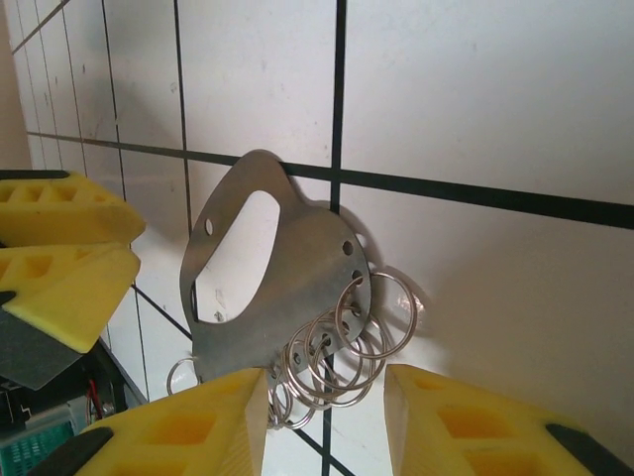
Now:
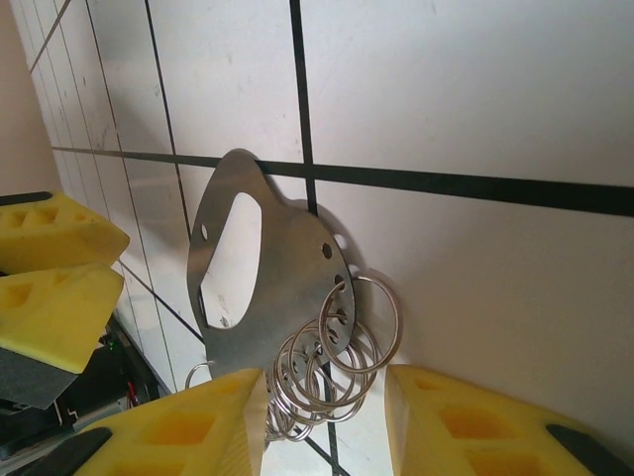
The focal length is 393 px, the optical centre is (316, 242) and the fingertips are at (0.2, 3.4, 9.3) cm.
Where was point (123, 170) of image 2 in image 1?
[118, 161]
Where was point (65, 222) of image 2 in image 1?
[84, 202]
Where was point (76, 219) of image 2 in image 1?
[96, 200]
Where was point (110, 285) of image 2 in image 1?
[129, 266]
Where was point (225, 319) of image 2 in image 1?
[220, 314]
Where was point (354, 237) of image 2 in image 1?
[375, 237]
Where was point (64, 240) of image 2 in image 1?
[81, 219]
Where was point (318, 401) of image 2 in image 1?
[318, 390]
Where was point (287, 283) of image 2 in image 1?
[300, 277]
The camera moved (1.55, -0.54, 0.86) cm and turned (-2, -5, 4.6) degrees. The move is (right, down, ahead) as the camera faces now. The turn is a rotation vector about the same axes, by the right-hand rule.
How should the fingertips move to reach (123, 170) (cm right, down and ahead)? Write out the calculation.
Same point in image 1: (118, 161)
Lens distortion: small
Corrected for the turn = (118, 161) rotated by (2, 5, -4.6) degrees = (152, 164)
Shift in x = 152 − 123 = 29 px
Pixels from centre = 152 − 316 = -164 px
Depth = (focal length × move right − pixels from centre × move ahead) / shift = (393 × 1.55 − (-164) × 0.86) / 29 = (609.15 − (-141.04)) / 29 = 750.19 / 29 = 25.9 cm
Right of the camera ≈ -12.9 cm
Down from the camera ≈ -4.8 cm
From the fingertips = (right, down, depth) − fingertips = (-12.9, -4.8, 25.9) − (0.2, 3.4, 9.3) = (-13.1, -8.2, 16.6) cm
Between the fingers? no
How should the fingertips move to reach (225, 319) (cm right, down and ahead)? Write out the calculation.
Same point in image 1: (220, 314)
Lens distortion: small
Corrected for the turn = (220, 314) rotated by (2, 5, -4.6) degrees = (261, 305)
Shift in x = 261 − 225 = 36 px
Pixels from centre = 261 − 316 = -55 px
Depth = (focal length × move right − pixels from centre × move ahead) / shift = (393 × 1.55 − (-55) × 0.86) / 36 = (609.15 − (-47.3)) / 36 = 656.45 / 36 = 18.2 cm
Right of the camera = (x − centre x) × depth / focal length = (225 − 316) × 18.2 / 393 = -4.2 cm
Down from the camera = (y − centre y) × depth / focal length = (319 − 242) × 18.2 / 393 = 3.6 cm
From the fingertips = (right, down, depth) − fingertips = (-4.2, 3.6, 18.2) − (0.2, 3.4, 9.3) = (-4.4, 0.2, 8.9) cm
Between the fingers? no
